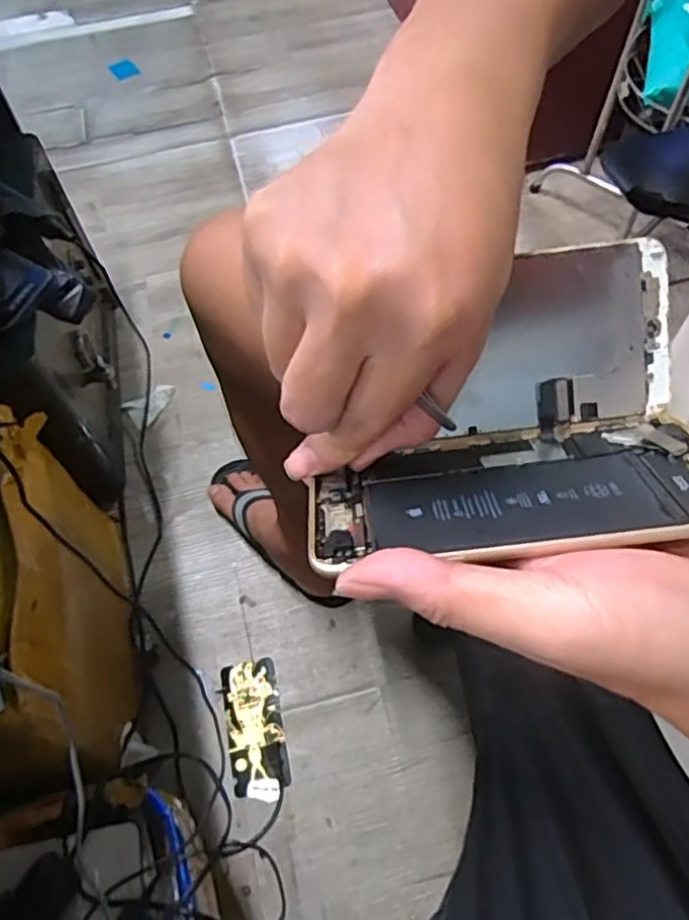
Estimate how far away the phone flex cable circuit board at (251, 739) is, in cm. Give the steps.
Edge pixels: (245, 662), (266, 803)
Actual size: about 18.0 cm
Size in pixels = sqrt((266 - 245)^2 + (803 - 662)^2) = 143 px
Focal length: about 650 px
Distance from the camera = focal length * actual size / size in pixels = 650 * 18.0 / 143 = 81.8 cm
